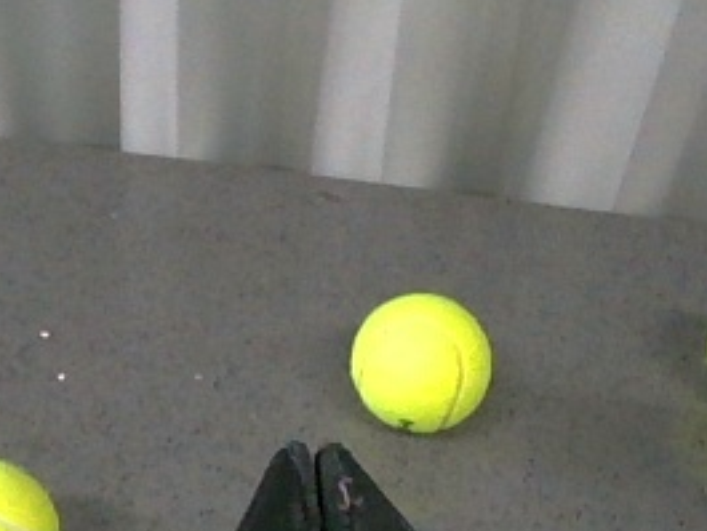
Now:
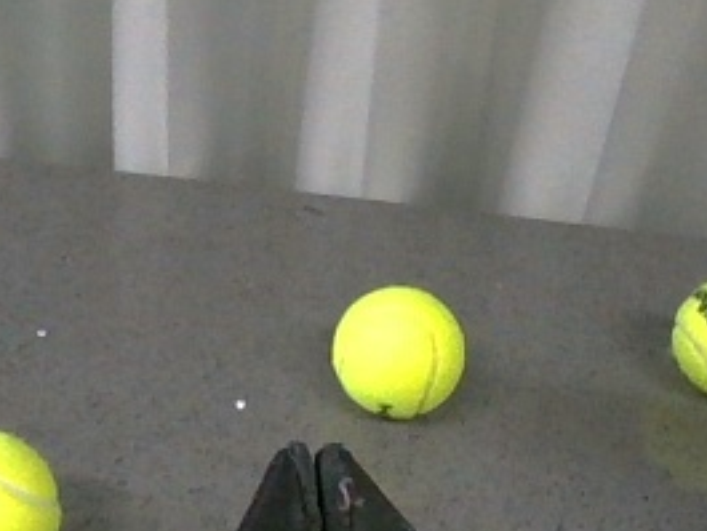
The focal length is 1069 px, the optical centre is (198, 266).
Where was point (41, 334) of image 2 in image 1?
[44, 335]
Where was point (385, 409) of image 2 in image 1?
[406, 425]
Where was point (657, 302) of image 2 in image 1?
[691, 301]
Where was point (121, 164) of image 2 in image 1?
[129, 144]
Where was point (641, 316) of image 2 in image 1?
[675, 316]
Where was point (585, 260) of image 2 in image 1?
[615, 252]
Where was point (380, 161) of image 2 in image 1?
[401, 143]
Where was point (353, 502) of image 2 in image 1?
on the gripper
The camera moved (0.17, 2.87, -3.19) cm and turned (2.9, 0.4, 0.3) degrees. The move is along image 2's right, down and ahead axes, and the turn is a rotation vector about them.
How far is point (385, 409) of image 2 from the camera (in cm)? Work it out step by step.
Match in image 1: (406, 425)
Lens distortion: small
With the camera's turn undone = (406, 425) rotated by (-2.9, -0.4, -0.3) degrees = (401, 479)
Shift in y = 479 − 409 = 70 px
Pixels from centre = 479 − 266 = 213 px
Depth = (focal length × move down − pixels from centre × move ahead) ÷ shift = (1069 × 2.87 − 213 × (-3.19)) ÷ 70 = (3068.03 − (-679.47)) ÷ 70 = 3747.5 ÷ 70 = 53.5 cm
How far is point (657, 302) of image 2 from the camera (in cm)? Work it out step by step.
Match in image 1: (691, 301)
Lens distortion: small
With the camera's turn undone = (691, 301) rotated by (-2.9, -0.4, -0.3) degrees = (684, 353)
Shift in y = 353 − 302 = 51 px
Pixels from centre = 353 − 266 = 87 px
Depth = (focal length × move down − pixels from centre × move ahead) ÷ shift = (1069 × 2.87 − 87 × (-3.19)) ÷ 51 = (3068.03 − (-277.53)) ÷ 51 = 3345.56 ÷ 51 = 65.6 cm
